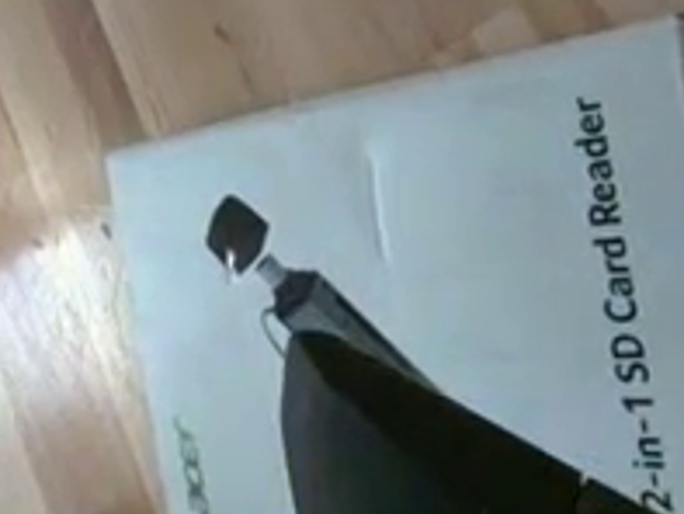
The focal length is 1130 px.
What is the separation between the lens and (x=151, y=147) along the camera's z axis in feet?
0.711

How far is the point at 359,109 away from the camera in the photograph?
0.185m

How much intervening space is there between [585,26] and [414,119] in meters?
0.027

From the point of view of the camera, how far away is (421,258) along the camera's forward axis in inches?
7.16

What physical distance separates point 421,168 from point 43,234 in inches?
4.97

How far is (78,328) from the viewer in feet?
0.880

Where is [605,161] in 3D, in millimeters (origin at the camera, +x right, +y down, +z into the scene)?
(33, -13, 161)

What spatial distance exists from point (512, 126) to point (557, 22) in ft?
0.070

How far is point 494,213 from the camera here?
0.173 meters

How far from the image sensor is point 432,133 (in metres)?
0.177

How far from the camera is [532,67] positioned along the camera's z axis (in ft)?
0.544

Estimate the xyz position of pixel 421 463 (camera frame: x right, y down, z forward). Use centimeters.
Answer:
(0.5, 1.4, 8.2)

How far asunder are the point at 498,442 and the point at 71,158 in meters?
0.191

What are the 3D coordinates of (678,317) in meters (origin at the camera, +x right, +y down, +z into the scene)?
(0.041, 0.007, 0.160)

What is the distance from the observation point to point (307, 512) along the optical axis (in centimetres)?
10.2

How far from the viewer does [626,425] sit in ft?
0.549
